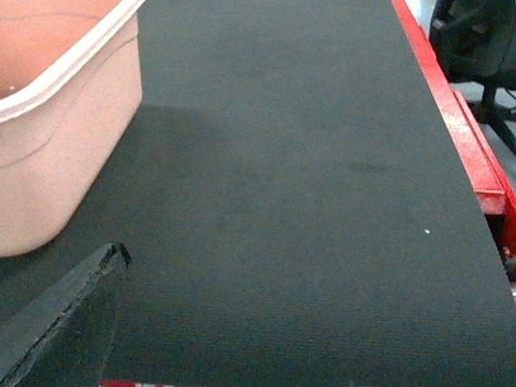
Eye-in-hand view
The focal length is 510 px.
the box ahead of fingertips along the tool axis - 21 cm.
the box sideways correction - Left: 19 cm.
